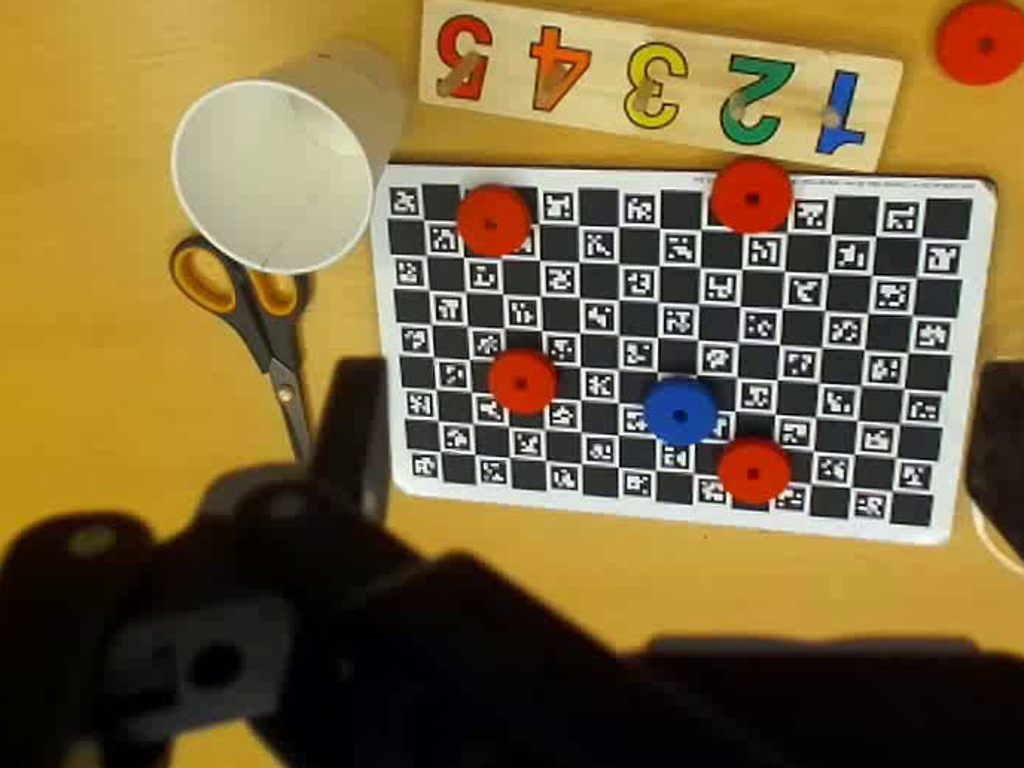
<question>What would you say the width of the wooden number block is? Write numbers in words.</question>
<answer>Two inches</answer>
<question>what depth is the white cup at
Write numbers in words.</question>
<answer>Twenty-one inches</answer>
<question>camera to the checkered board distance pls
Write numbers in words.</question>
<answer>Twenty-two inches</answer>
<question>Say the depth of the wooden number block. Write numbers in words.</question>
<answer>Nineteen inches</answer>
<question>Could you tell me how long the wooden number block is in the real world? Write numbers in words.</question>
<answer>Eight inches</answer>
